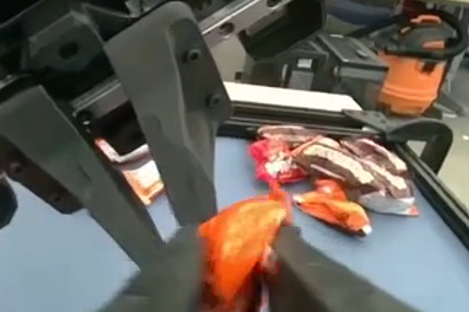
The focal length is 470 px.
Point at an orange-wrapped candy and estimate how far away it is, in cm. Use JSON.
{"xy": [324, 203], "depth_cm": 45.6}
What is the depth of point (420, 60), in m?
2.797
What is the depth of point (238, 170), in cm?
51.5
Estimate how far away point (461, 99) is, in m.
3.512
